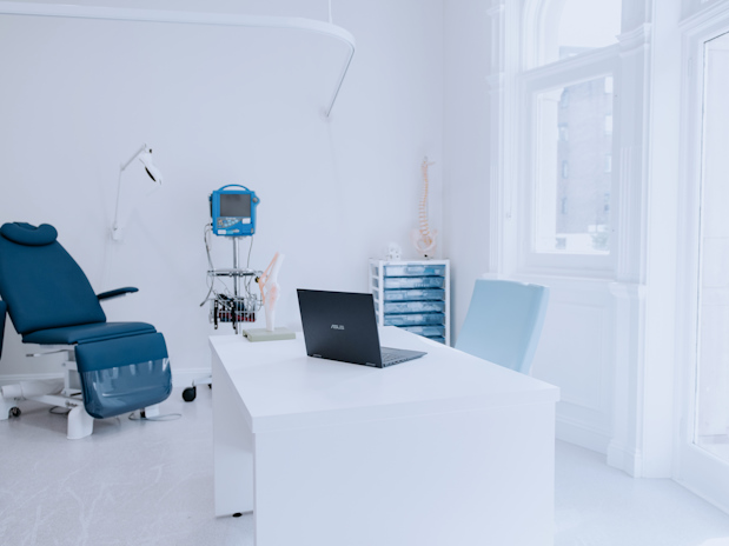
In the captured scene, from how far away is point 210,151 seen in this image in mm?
4440

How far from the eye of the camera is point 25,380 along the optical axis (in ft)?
13.7

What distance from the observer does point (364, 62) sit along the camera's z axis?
4606 mm

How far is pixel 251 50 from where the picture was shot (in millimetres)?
4472

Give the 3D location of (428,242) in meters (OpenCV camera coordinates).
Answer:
(0.47, -0.22, 4.52)

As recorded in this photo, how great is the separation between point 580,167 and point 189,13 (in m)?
2.13

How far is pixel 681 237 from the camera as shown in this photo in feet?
8.91

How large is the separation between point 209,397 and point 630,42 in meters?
3.29

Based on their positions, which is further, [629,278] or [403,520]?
[629,278]

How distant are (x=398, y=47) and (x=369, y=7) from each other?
363mm

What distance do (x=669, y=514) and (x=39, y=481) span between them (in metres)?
2.68

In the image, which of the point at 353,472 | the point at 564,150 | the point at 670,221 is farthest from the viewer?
the point at 564,150

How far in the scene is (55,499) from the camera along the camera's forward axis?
258 centimetres

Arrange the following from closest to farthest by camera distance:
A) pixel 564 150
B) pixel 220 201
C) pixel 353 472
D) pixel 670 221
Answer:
pixel 353 472
pixel 670 221
pixel 564 150
pixel 220 201

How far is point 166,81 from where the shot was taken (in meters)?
4.38

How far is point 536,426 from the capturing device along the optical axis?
4.91 feet

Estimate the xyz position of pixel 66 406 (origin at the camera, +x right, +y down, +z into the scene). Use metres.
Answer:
(-1.74, 0.78, 3.62)

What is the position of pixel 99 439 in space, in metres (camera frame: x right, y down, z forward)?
(-1.45, 0.91, 3.38)

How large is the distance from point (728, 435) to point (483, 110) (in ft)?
7.70

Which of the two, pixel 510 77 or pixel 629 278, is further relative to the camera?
pixel 510 77

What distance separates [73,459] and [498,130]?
9.64 ft

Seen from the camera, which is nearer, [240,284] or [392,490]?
[392,490]

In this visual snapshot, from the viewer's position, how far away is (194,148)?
4418mm
